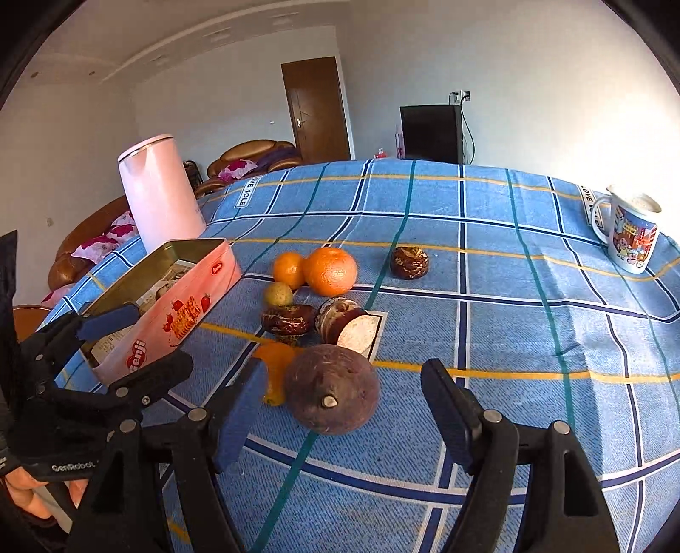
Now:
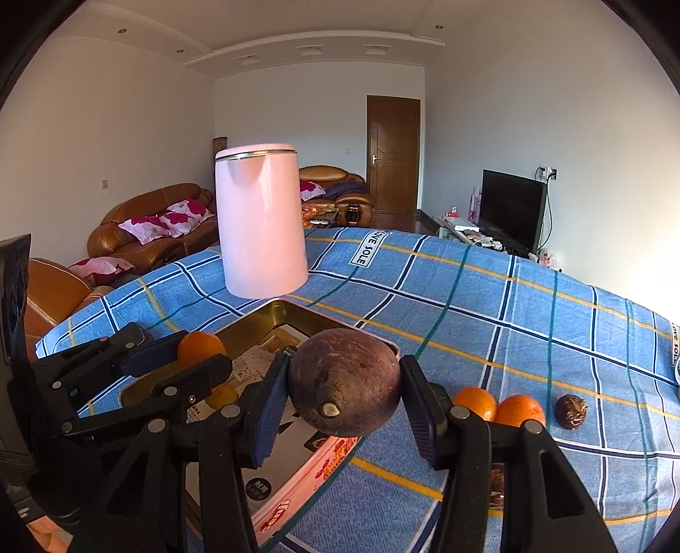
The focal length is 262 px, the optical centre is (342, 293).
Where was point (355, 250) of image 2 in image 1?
[238, 196]
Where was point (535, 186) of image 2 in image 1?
[448, 110]
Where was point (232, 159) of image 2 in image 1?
[126, 158]
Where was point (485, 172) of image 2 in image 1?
[402, 109]
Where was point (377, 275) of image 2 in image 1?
[253, 208]
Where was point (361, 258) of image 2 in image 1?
[243, 201]
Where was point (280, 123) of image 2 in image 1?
[201, 112]
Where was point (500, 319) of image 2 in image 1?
[352, 210]
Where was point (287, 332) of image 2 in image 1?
[179, 264]
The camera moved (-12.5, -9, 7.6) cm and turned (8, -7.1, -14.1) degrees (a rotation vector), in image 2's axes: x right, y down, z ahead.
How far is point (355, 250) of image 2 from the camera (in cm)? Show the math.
Same point in image 1: (238, 196)
Lens distortion: too large to triangulate
Depth ≈ 43.9 cm
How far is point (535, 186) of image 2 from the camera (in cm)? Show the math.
Same point in image 1: (448, 110)
Lens distortion: too large to triangulate
Depth ≈ 112.0 cm
